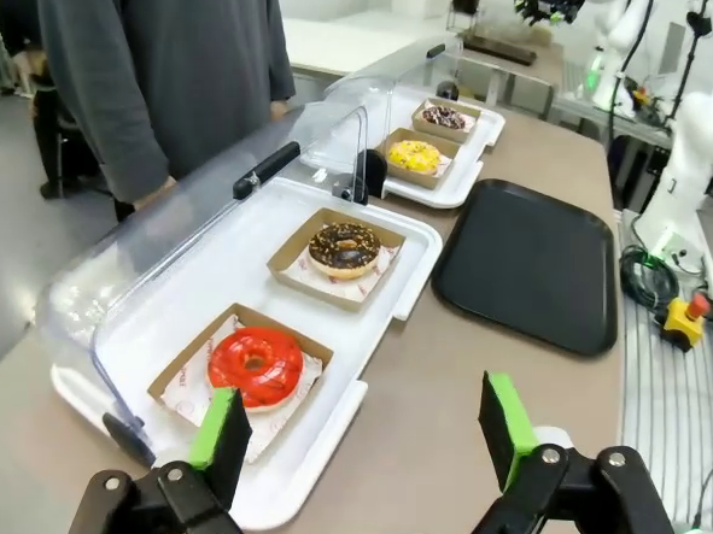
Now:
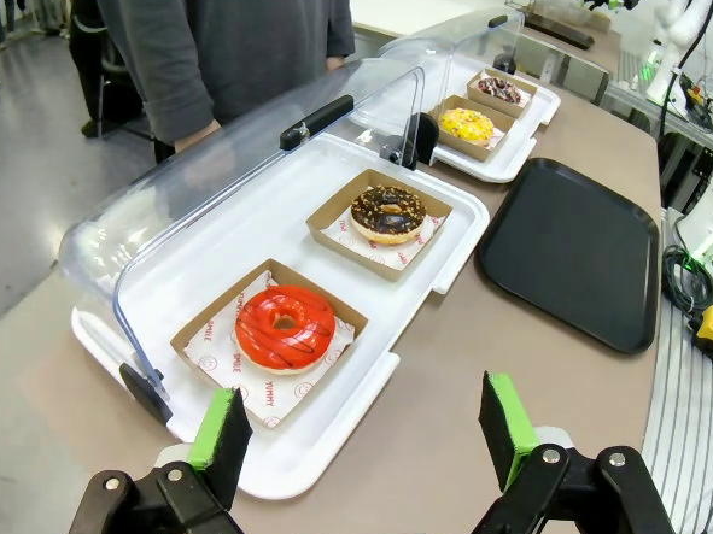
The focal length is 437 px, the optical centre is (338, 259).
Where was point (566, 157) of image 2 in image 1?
[514, 175]
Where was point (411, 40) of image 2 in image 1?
[354, 79]
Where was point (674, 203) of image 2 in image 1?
[632, 203]
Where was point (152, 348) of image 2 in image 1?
[131, 397]
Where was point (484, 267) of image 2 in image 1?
[441, 290]
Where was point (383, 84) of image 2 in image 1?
[327, 127]
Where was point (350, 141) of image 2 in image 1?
[303, 183]
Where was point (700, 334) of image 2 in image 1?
[667, 327]
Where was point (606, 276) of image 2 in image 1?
[563, 284]
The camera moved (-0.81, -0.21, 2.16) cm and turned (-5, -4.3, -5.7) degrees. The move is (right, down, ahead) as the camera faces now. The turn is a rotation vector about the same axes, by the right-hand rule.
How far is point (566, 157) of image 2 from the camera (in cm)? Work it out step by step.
Same point in image 1: (514, 175)
Lens distortion: too large to triangulate
Depth by eye ≈ 72.9 cm
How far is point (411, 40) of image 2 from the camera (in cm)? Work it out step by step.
Same point in image 1: (354, 79)
Lens distortion: too large to triangulate
Depth by eye ≈ 56.4 cm
